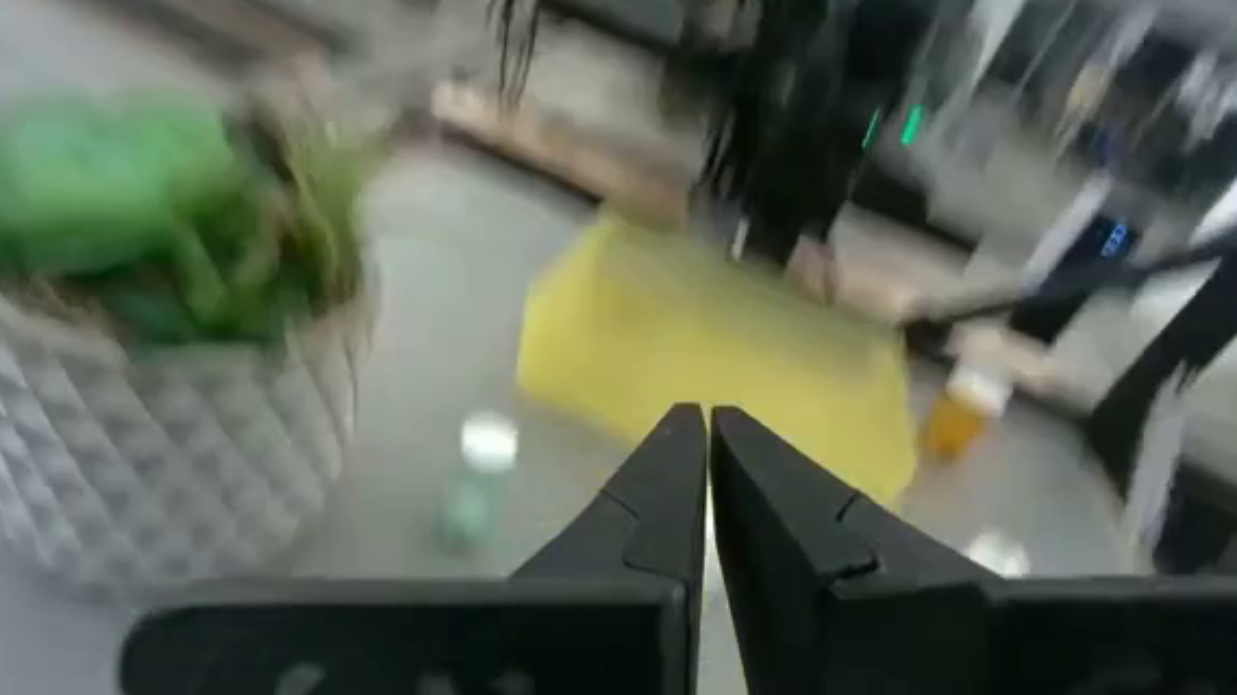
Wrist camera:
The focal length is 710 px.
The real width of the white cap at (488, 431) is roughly 1 in.
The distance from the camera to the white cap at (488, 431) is 13 in.
